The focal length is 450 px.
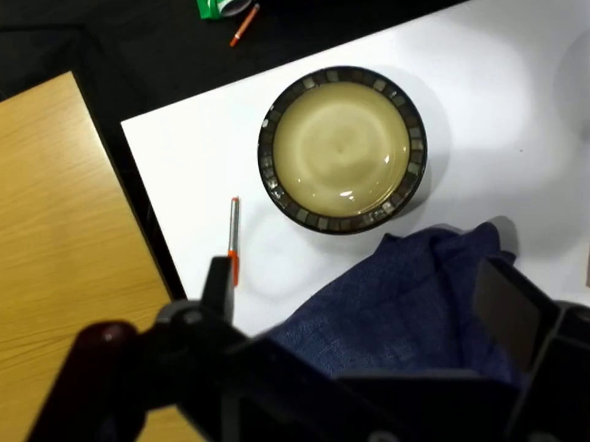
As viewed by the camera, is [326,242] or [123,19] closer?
[326,242]

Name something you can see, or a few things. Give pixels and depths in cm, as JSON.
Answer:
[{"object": "dark-blue cloth", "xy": [394, 307], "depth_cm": 60.9}, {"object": "white bench", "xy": [191, 154], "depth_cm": 61.2}, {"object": "pen", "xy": [233, 239], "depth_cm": 63.9}, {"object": "bowl", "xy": [342, 150], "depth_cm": 59.3}]

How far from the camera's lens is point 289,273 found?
0.65 metres

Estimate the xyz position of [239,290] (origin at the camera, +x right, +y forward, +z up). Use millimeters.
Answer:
(-83, 664, -103)

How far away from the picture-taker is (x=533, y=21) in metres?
0.55

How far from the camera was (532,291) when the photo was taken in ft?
0.44

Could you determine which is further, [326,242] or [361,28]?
[361,28]

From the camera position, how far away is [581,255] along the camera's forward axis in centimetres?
61.7

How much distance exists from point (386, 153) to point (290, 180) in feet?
0.42

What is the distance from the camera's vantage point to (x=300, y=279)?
651 millimetres

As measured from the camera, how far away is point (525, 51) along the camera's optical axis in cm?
56.0

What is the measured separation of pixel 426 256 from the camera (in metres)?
0.59

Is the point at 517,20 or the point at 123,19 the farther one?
the point at 123,19

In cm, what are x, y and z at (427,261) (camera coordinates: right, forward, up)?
(17.0, 59.2, -5.3)

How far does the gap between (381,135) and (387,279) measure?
7.45 inches

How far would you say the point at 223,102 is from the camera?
591mm

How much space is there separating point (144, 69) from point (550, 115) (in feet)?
3.81

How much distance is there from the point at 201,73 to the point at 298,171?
895 mm
